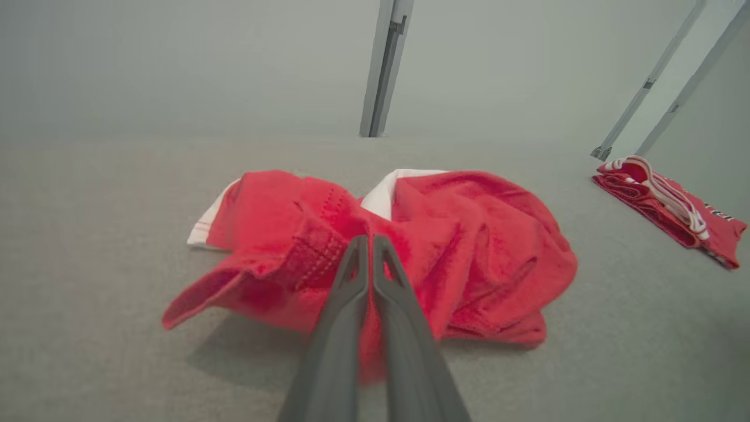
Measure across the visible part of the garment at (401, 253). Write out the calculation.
Real size ~ 26.3 cm
Edge pixels: (190, 243), (576, 263)
Apparent size = sqrt((576 - 190)**2 + (263 - 243)**2) = 387 px
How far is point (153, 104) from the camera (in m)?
0.51
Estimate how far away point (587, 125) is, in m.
1.00
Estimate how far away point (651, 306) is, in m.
0.24
